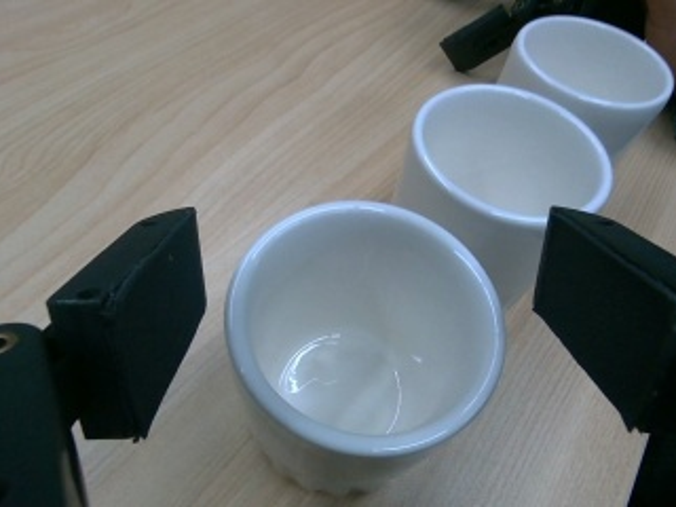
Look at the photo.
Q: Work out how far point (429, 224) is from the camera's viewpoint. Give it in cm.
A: 11.9cm.
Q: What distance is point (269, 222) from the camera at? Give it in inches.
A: 8.0in.
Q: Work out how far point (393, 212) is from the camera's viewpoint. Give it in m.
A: 0.121m.
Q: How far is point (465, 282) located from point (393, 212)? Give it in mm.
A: 26mm.
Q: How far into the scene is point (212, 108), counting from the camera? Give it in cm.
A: 24.3cm.
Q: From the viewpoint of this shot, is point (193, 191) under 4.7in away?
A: No.
